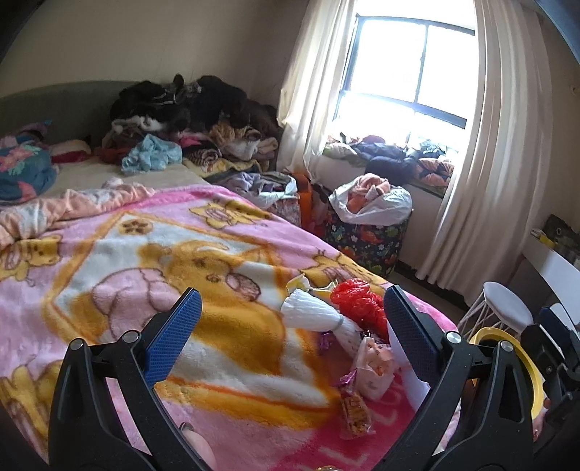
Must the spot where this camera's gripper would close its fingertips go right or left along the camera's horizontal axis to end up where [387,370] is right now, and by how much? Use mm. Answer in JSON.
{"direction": "right", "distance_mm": 114}

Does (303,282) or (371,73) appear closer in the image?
(303,282)

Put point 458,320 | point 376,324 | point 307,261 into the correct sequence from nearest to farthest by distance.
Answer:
point 376,324 → point 307,261 → point 458,320

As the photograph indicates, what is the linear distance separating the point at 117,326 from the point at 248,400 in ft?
0.625

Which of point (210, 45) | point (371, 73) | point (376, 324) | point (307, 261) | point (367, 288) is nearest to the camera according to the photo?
point (376, 324)

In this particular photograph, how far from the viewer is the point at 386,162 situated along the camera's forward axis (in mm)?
1424

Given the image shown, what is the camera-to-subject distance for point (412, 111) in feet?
5.945

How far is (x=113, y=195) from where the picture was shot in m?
0.481

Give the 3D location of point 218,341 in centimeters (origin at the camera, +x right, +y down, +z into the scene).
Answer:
(-8.9, 13.7, 24.3)

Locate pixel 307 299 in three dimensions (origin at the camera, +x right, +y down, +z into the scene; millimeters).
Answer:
(21, 82, 257)

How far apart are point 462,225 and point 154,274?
1499 mm

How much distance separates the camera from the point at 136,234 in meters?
0.416

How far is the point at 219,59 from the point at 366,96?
1.665 m

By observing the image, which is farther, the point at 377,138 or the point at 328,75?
the point at 377,138

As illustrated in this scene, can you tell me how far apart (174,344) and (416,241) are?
5.240 ft

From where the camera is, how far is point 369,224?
1.161 m

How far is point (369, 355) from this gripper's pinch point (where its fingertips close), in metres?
0.168

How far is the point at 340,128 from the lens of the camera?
2039mm

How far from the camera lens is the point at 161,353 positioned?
0.065 m

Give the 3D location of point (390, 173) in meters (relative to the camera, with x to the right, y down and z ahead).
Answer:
(0.697, -0.394, 1.400)

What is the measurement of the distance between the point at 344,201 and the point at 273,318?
1.057 meters

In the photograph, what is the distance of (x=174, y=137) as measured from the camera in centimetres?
131.7

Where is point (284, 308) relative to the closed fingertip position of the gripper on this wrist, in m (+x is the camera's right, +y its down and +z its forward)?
(-0.006, 0.057, 0.120)

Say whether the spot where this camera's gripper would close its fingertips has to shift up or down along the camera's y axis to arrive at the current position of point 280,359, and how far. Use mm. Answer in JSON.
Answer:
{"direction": "down", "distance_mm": 123}

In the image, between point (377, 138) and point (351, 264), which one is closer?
point (351, 264)

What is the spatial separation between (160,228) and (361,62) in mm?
2795

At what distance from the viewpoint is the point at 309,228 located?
177.2 cm
